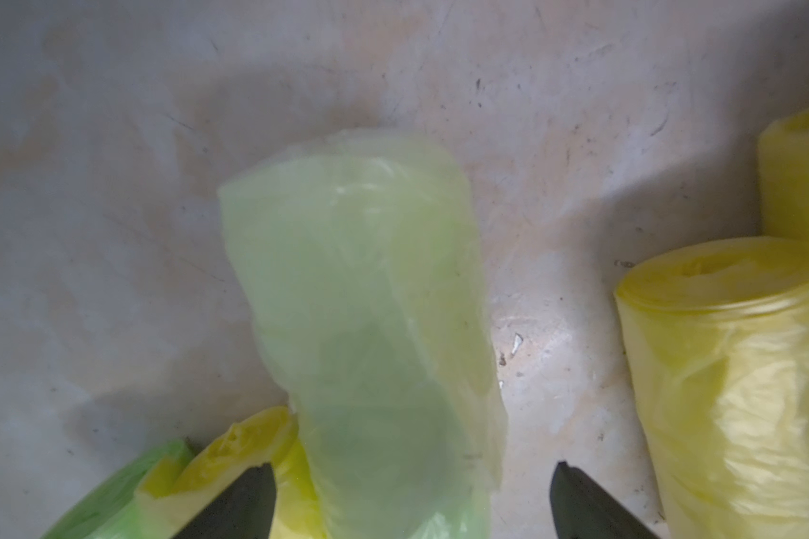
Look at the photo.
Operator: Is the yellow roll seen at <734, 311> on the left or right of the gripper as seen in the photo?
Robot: right
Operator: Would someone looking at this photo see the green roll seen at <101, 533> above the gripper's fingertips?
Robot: no
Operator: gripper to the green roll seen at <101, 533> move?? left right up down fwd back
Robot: left by 0.094 m, then down by 0.019 m, then back by 0.005 m
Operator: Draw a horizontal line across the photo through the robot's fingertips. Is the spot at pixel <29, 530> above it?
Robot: no
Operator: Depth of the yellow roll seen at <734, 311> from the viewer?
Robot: approx. 0.085 m
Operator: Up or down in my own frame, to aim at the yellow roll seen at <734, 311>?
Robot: up
